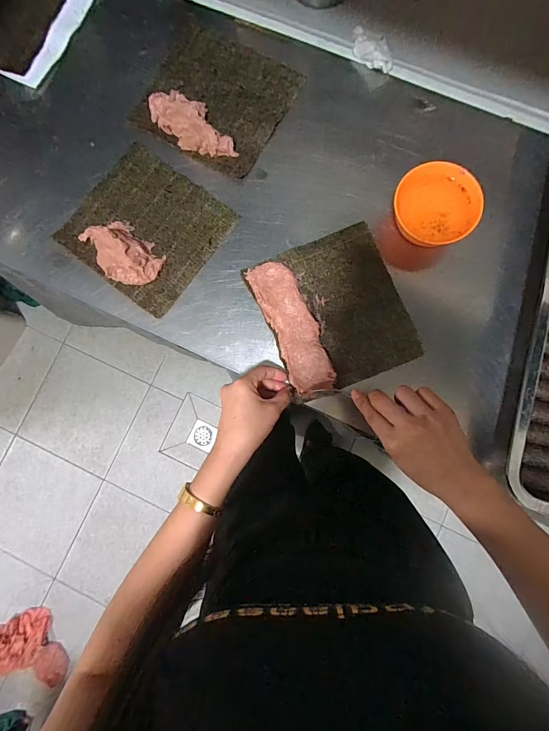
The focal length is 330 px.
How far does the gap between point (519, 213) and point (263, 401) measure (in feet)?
1.375

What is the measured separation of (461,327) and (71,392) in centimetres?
136.1

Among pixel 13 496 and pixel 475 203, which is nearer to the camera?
pixel 475 203

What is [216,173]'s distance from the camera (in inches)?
18.54

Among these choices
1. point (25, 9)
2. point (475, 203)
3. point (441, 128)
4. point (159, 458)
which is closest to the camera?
point (475, 203)

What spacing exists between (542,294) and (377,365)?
0.672 ft

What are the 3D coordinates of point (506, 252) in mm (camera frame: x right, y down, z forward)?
(310, -151, 442)

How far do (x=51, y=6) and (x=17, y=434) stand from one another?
128.6 centimetres

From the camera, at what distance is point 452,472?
310mm

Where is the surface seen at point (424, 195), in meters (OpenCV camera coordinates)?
(0.193, -0.219, 0.425)

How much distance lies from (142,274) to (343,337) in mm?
286

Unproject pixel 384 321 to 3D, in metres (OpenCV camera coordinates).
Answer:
(0.148, -0.059, 0.445)

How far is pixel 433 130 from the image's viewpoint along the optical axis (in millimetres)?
460

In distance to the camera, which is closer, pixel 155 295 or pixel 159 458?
pixel 155 295

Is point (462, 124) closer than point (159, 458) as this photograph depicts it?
Yes

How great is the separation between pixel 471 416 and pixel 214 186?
18.39 inches

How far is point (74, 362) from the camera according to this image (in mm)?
1307

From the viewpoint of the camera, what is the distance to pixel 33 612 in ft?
3.936

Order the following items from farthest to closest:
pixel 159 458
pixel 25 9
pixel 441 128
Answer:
pixel 159 458 > pixel 25 9 > pixel 441 128

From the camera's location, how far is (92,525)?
1.242 m

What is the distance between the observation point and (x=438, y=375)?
431 millimetres

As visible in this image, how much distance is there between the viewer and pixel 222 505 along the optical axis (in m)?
0.340

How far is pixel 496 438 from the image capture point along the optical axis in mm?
422
